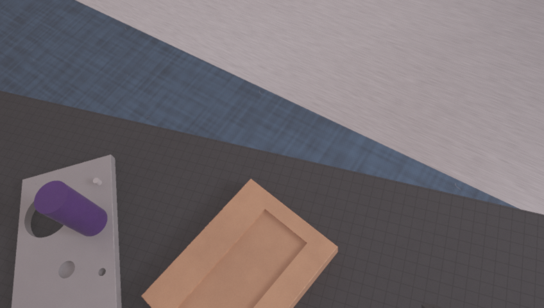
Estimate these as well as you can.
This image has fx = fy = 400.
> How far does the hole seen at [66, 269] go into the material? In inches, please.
0.2 in
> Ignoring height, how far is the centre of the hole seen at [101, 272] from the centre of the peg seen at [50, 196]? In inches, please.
2.0 in
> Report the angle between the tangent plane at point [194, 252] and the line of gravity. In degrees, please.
90°
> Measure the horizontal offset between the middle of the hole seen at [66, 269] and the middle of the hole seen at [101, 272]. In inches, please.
1.3 in
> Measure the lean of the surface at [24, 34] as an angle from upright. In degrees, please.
90°
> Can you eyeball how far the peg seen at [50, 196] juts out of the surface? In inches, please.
2.4 in
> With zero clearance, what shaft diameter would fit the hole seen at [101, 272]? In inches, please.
0.3 in
